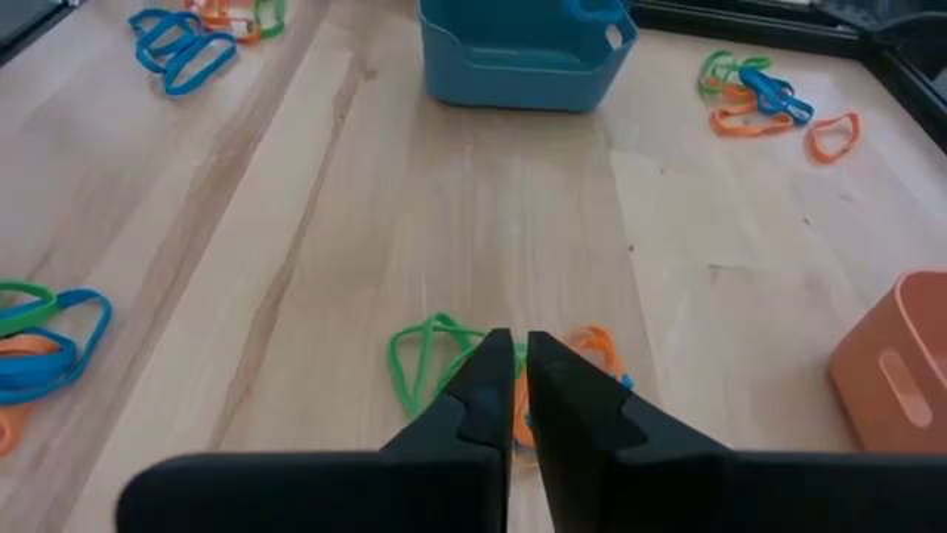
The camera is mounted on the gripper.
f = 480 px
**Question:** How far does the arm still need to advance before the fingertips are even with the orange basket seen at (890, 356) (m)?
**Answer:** The orange basket seen at (890, 356): 0.084 m.

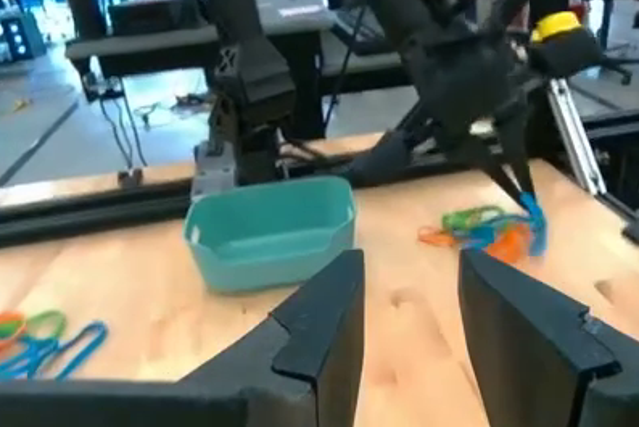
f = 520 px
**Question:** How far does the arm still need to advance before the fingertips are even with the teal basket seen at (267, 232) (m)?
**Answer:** The teal basket seen at (267, 232): 0.392 m.

